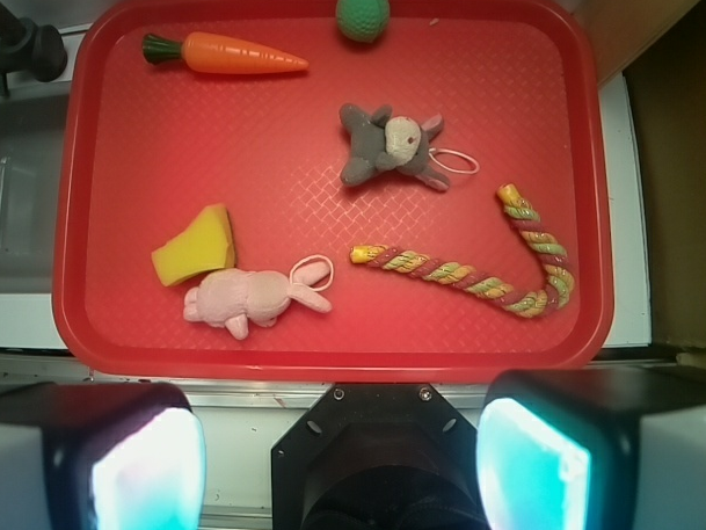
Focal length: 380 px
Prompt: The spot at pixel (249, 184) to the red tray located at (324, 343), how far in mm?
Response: 136 mm

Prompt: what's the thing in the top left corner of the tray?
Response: a toy carrot

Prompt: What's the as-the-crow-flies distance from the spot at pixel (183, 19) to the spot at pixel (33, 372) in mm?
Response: 323 mm

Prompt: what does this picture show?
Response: a robot gripper's view looking down at a red tray with a few small toys and other colorful objects spread out on it.

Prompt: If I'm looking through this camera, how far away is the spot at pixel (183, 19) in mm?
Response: 306 mm

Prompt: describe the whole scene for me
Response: a red tray holds a handful of small items, including an orange carrot, a green textured ball, a yellow chunk that looks like foam, a twisted multicolored rope-like piece, and two little plush animals, one grey and one pink. the tray sits on a light surface with some metal and dark parts around it. at the bottom you can see the black gripper hardware with two glowing bluish-white pads.

